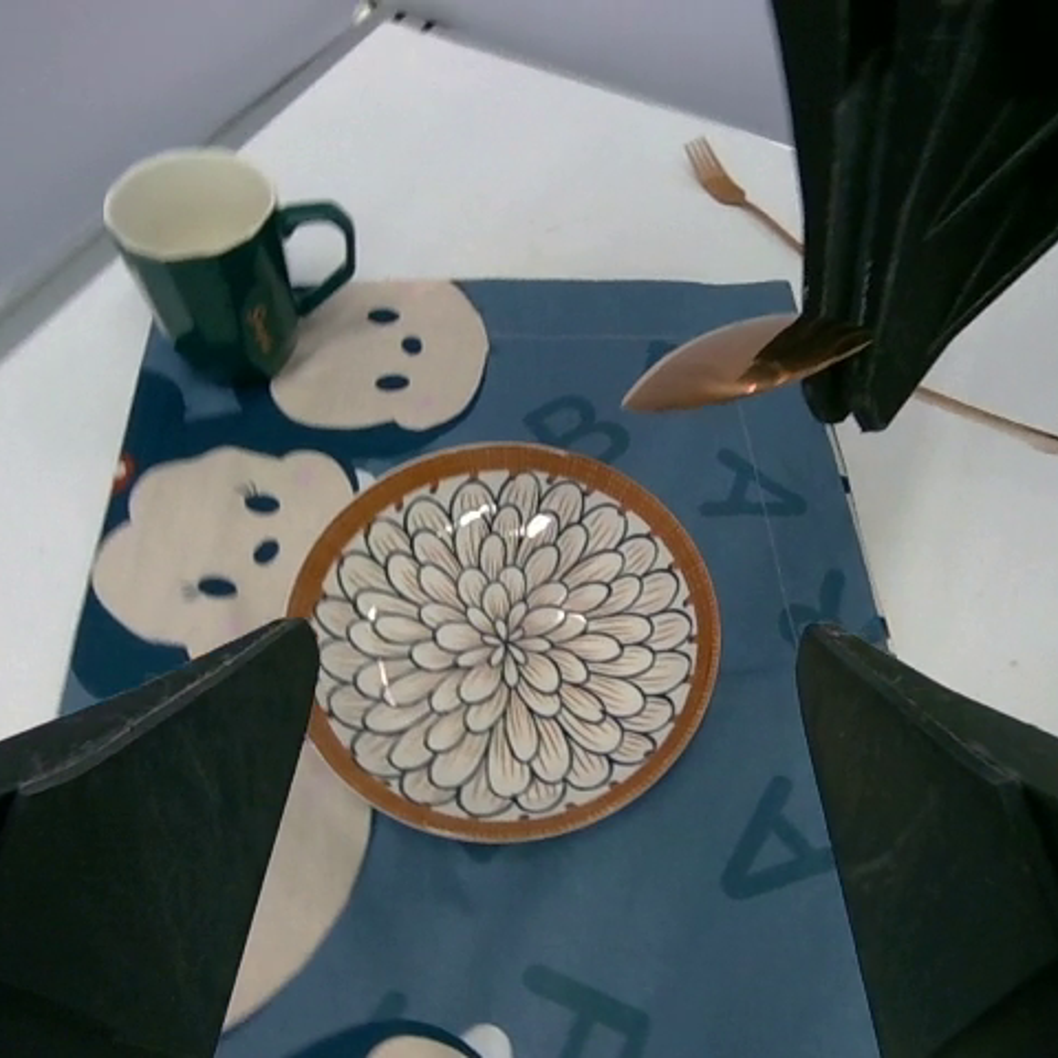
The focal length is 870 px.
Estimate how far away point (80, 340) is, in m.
0.52
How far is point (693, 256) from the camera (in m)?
0.60
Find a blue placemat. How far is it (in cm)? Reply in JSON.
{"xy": [673, 931], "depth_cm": 37.0}
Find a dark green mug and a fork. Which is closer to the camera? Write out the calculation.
Dark green mug: pixel (197, 221), depth ≈ 44.2 cm
Fork: pixel (713, 175), depth ≈ 64.4 cm
Compare the depths: 44.2 < 64.4
Closer to the camera: dark green mug
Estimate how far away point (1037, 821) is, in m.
0.07
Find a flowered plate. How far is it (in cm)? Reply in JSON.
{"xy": [505, 600], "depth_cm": 44.1}
